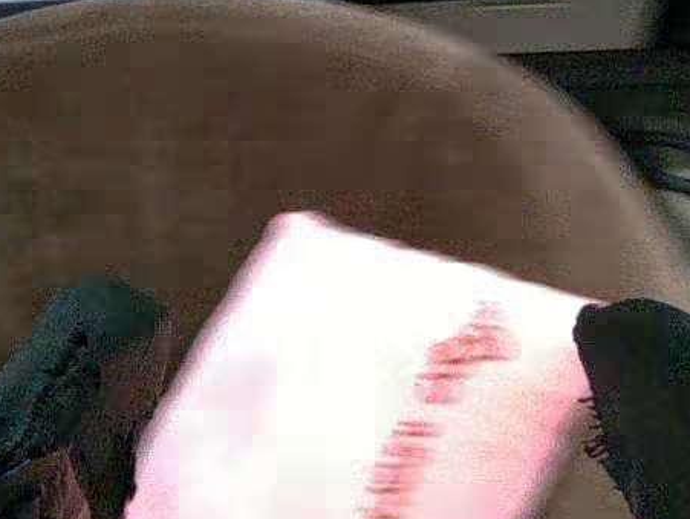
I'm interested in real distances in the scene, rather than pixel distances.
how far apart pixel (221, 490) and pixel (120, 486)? Around 309 mm.
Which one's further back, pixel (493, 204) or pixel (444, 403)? Pixel (493, 204).
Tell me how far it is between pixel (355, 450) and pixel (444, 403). Around 53 mm.
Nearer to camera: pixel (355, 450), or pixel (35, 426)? Pixel (35, 426).
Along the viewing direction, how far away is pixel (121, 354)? Around 77 mm.
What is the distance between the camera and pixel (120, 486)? Around 74 mm.
